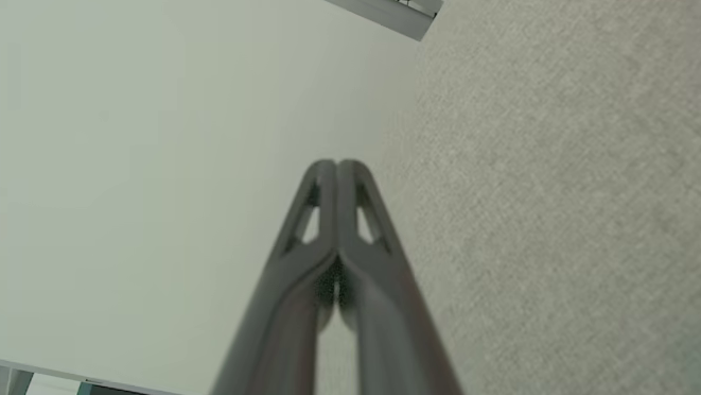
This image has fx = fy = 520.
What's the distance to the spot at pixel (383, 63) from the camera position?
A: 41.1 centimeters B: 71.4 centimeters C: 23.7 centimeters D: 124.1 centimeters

B

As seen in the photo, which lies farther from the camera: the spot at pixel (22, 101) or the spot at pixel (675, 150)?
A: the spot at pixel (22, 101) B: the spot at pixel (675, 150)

A

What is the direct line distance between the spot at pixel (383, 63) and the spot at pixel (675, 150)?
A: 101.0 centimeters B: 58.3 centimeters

B

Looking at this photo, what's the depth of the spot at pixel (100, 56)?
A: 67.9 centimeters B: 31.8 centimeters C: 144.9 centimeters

A

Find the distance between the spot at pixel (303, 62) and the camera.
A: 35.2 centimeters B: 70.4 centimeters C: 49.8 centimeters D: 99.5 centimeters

B

